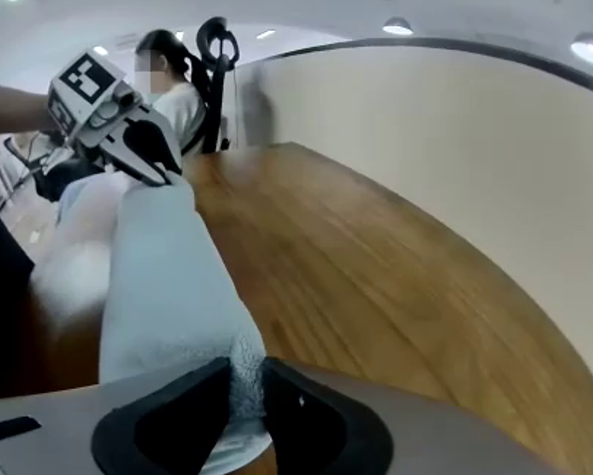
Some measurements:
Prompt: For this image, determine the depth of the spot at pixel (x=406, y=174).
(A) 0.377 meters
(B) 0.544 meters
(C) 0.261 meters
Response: A

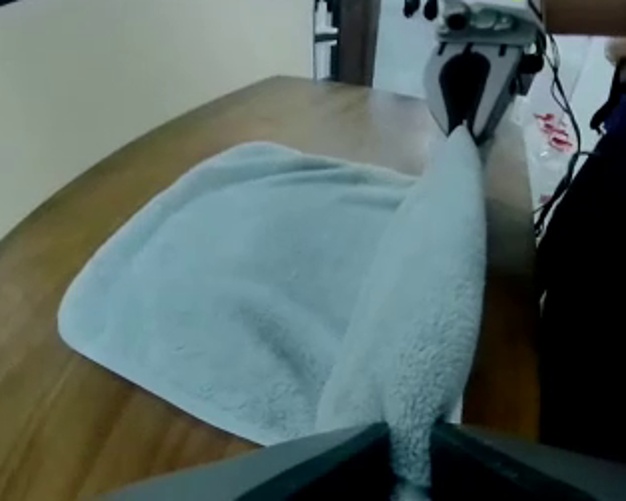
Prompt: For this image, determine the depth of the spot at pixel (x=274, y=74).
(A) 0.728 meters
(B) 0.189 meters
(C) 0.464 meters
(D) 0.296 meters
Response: A

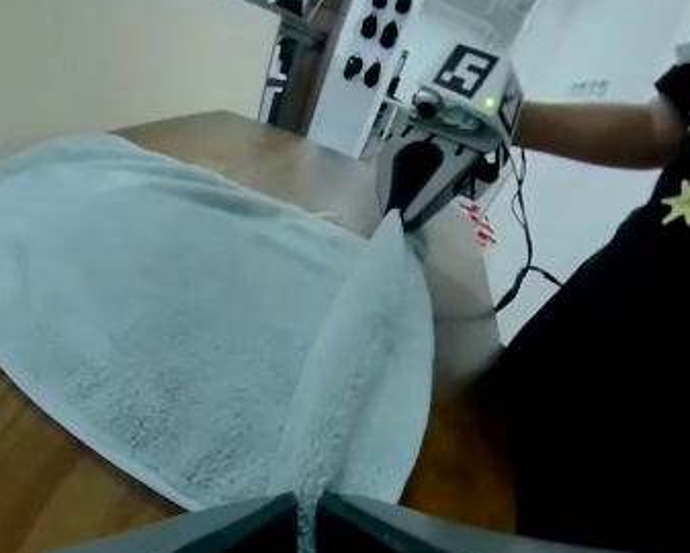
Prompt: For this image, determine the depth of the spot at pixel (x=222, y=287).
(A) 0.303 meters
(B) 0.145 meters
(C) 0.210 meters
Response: C

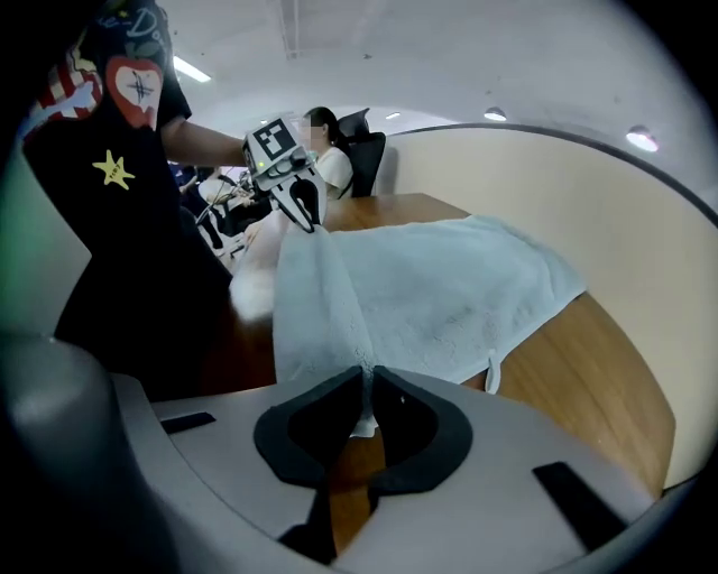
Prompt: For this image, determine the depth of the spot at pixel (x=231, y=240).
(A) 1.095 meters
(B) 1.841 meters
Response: B

